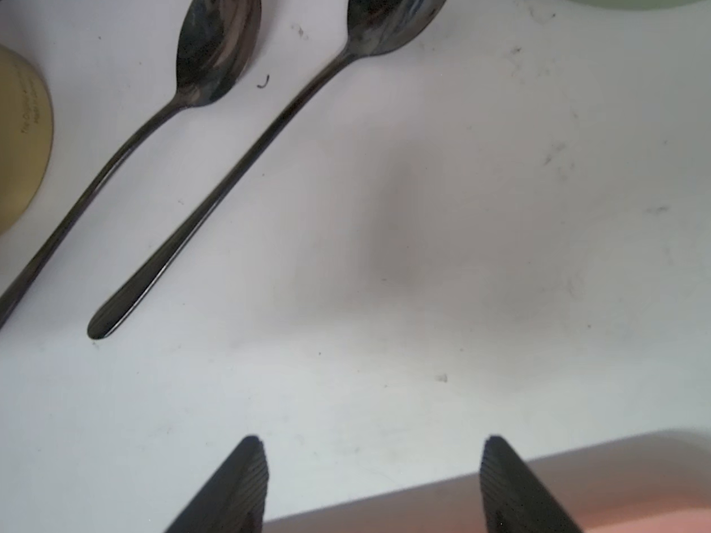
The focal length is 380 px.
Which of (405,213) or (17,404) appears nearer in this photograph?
(405,213)

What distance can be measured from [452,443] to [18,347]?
7.58 inches

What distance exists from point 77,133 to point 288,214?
4.41 inches

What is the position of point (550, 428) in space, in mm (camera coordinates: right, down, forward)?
(67, 51, 131)

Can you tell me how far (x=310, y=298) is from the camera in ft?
0.499

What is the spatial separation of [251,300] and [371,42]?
0.108 meters

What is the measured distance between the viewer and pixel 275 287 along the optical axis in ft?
0.510

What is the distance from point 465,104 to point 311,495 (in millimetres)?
150

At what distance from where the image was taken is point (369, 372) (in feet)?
0.478

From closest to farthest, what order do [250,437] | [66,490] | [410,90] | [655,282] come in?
[250,437]
[655,282]
[410,90]
[66,490]

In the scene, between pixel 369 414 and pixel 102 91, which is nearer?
pixel 369 414

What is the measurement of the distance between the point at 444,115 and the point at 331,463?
131 millimetres

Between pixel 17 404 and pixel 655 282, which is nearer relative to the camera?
pixel 655 282

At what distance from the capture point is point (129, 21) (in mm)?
178

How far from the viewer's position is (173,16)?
0.173 m

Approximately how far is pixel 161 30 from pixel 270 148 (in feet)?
0.260

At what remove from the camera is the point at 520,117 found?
0.138 m

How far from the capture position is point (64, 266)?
0.583ft

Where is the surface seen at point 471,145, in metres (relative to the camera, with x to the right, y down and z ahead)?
(0.045, -0.043, 0.141)

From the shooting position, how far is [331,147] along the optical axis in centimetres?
15.3

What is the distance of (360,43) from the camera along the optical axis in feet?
0.488

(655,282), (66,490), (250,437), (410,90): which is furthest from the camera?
(66,490)

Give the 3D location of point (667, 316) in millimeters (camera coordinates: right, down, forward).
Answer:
(105, 15, 125)
